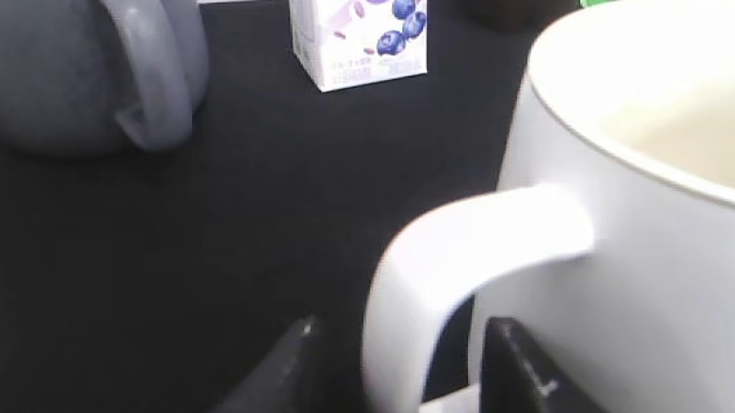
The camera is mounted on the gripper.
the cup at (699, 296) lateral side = right
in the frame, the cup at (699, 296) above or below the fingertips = above
